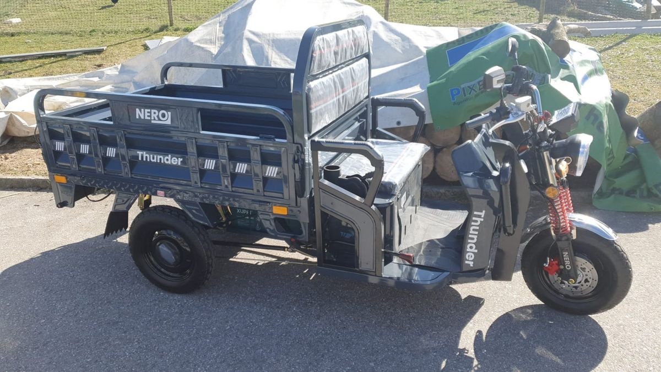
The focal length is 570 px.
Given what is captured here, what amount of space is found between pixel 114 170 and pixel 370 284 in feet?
7.35

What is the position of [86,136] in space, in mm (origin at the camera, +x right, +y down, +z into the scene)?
(-1930, -392, 4488)

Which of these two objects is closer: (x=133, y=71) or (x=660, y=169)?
(x=660, y=169)

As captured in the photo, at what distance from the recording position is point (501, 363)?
12.2ft

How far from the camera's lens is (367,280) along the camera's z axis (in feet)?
13.1

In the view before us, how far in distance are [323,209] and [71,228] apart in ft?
10.8

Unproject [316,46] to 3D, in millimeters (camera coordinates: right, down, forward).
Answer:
(-97, -969, 3936)

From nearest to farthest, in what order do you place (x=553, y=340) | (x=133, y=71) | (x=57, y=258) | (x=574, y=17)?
1. (x=553, y=340)
2. (x=57, y=258)
3. (x=133, y=71)
4. (x=574, y=17)

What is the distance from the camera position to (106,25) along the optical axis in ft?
53.0

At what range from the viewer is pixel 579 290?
4.04 m

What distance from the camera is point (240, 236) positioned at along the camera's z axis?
571 centimetres

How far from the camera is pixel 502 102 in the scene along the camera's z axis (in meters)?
3.99

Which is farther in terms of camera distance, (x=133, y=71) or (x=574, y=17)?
(x=574, y=17)

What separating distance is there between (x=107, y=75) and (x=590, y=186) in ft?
24.0

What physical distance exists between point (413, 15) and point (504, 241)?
12.4 m

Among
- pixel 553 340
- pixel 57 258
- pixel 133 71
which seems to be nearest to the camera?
pixel 553 340

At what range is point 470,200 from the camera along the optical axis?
388 cm

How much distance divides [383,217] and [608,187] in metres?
3.36

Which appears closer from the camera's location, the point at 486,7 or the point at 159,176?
the point at 159,176

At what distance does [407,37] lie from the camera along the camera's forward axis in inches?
305

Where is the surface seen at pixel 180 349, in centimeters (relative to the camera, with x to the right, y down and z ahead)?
(-104, 114, 396)

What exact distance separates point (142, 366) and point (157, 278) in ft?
3.23

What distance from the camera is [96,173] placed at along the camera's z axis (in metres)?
4.53
